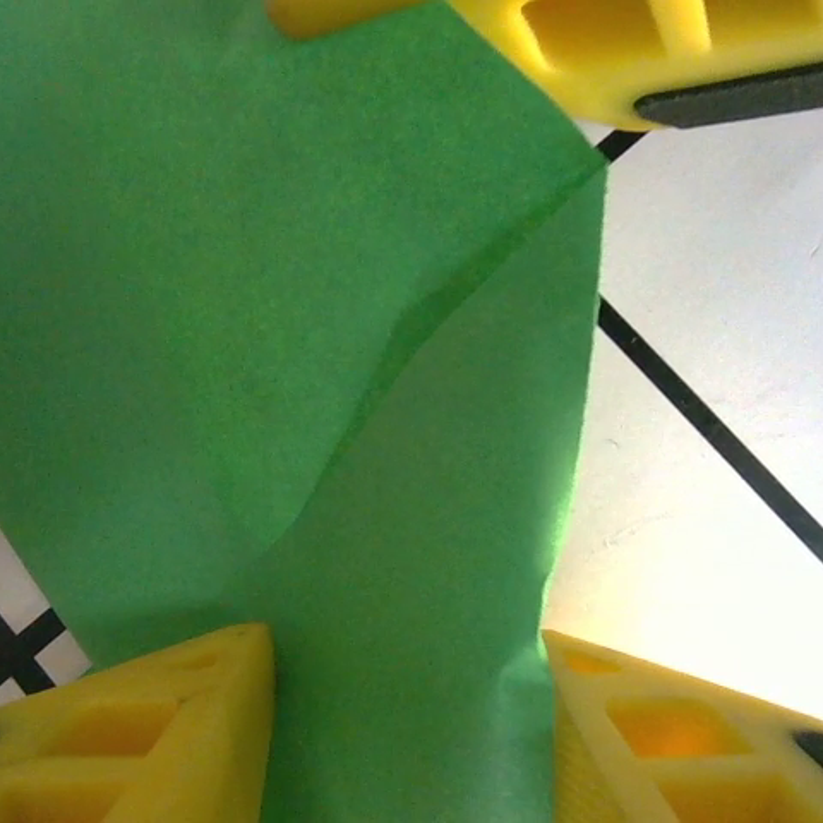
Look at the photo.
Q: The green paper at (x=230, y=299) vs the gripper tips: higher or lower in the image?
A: Higher.
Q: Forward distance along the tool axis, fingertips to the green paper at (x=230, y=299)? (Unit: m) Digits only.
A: 0.022
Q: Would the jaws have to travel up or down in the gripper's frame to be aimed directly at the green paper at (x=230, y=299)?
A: up
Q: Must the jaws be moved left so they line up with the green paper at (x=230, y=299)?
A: Yes.
